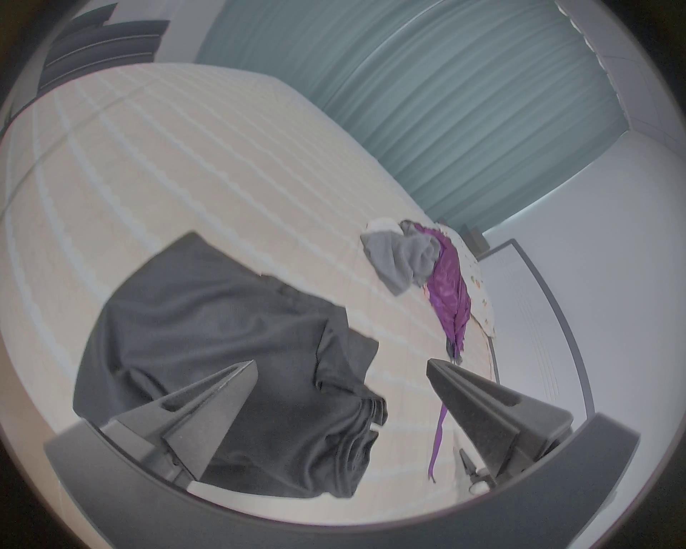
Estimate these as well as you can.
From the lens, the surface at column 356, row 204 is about 49.6 cm away.
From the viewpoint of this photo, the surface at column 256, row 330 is 17.2 cm away.
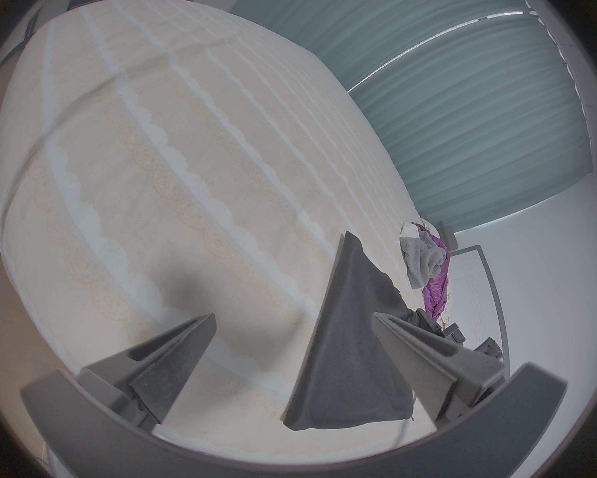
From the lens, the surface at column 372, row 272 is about 24.3 cm away.
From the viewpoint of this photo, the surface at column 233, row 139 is 15.3 cm away.
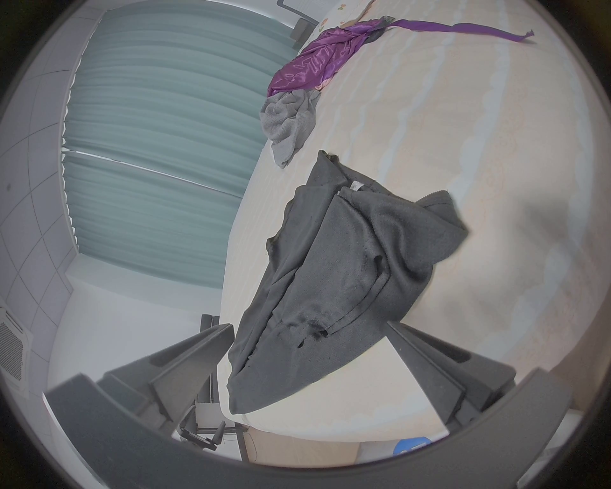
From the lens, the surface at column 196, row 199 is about 152.6 cm away.
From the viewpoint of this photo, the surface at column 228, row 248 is 132.7 cm away.
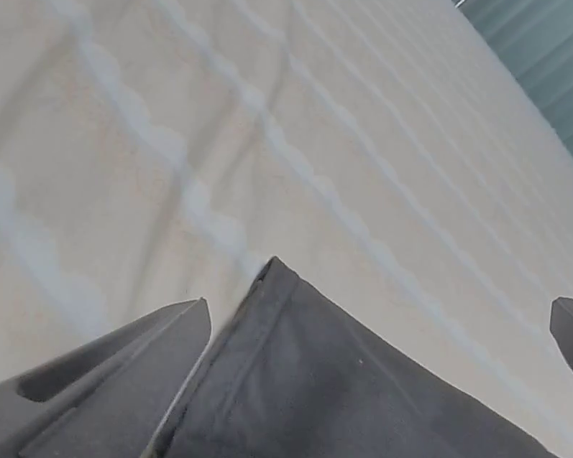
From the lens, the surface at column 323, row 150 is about 26.3 cm away.
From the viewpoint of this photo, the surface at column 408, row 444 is 17.5 cm away.
